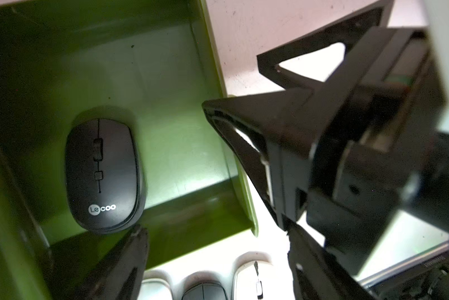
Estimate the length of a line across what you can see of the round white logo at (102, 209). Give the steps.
Real size ≈ 2.0 cm
Endpoints: (88, 209), (112, 209)
Size in the image = 112 − 88 = 24 px
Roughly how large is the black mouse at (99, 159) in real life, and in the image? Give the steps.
Real size ≈ 9.6 cm
Endpoints: (92, 119), (112, 232)
Size in the image = √((112 − 92)² + (232 − 119)²) = 115 px
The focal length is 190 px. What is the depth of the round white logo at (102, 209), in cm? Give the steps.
Depth = focal length × real size / size in the image = 190 × 2.0 / 24 = 15.8 cm
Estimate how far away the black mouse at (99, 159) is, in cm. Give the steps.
Depth = focal length × real size / size in the image = 190 × 9.6 / 115 = 15.9 cm
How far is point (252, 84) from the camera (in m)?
0.195
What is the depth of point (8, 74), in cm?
15.7
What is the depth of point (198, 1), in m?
0.133
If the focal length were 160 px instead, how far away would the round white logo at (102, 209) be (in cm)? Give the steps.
Depth = focal length × real size / size in the image = 160 × 2.0 / 24 = 13.3 cm
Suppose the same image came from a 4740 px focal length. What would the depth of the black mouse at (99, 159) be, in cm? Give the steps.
Depth = focal length × real size / size in the image = 4740 × 9.6 / 115 = 395.7 cm
